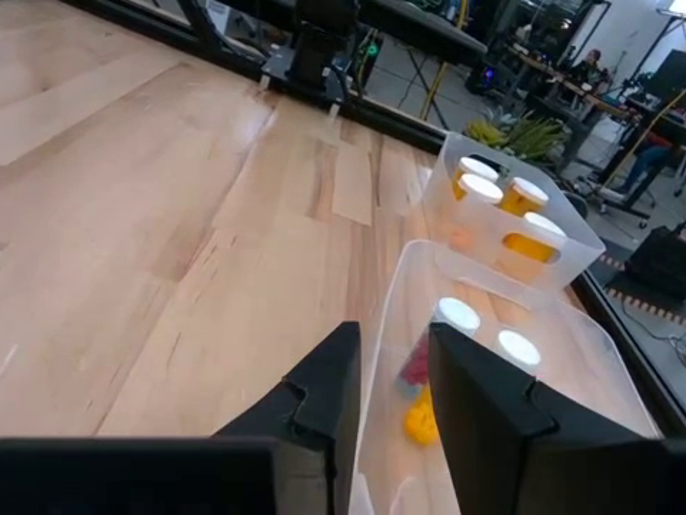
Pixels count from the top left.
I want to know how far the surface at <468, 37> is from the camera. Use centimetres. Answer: 119.1 centimetres
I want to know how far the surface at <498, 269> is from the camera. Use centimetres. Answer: 43.1 centimetres
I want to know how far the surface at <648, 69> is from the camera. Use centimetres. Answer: 433.3 centimetres
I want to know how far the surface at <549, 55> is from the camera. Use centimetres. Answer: 473.5 centimetres
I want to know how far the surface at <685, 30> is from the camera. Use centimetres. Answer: 417.1 centimetres
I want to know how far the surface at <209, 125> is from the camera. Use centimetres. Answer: 50.6 centimetres
